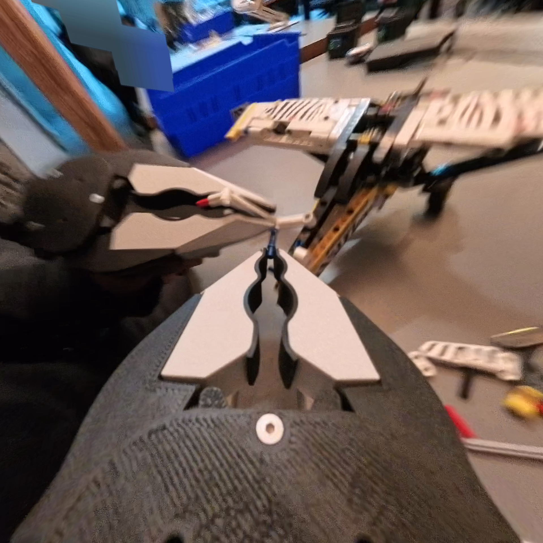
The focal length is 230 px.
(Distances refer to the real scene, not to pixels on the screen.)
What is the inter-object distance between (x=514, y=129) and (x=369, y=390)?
15.2 centimetres

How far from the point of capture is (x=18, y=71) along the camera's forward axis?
3.374 meters

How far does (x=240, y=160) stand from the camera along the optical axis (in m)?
0.392

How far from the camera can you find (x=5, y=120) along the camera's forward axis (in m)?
3.104

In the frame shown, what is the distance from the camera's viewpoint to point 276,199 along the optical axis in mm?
298

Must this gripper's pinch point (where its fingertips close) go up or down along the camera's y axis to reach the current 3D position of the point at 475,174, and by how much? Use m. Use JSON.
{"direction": "up", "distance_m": 0.085}

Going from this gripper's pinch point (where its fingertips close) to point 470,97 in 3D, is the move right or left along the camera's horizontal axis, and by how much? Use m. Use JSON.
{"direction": "right", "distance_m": 0.119}

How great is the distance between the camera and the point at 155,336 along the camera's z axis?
0.076 m

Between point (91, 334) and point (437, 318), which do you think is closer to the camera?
point (437, 318)

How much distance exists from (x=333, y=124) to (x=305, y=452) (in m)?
0.202

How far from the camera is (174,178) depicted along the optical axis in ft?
0.500

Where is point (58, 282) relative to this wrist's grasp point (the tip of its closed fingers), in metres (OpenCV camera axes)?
(-0.211, 0.025, 0.073)

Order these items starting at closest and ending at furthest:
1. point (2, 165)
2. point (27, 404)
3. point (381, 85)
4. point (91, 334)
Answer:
point (2, 165) → point (27, 404) → point (91, 334) → point (381, 85)

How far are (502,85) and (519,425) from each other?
0.442 m

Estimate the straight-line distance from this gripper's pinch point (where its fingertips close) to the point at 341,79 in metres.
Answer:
0.552

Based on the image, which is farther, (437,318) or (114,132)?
(114,132)

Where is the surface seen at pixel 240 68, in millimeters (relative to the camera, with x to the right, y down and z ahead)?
(-53, -346, 388)

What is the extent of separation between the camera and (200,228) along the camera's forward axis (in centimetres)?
14.0

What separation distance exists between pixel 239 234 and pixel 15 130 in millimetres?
5098

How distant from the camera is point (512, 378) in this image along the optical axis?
126 millimetres

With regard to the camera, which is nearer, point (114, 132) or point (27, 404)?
point (27, 404)

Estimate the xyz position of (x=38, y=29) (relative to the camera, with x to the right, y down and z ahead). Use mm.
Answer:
(-1221, -1271, 1196)

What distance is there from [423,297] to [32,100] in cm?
582.0

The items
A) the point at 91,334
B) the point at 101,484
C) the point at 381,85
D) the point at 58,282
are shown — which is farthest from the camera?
the point at 381,85

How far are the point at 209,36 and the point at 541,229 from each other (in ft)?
6.642

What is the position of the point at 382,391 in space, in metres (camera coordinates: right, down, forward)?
(0.030, 0.032, 0.061)

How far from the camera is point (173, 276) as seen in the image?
0.214m
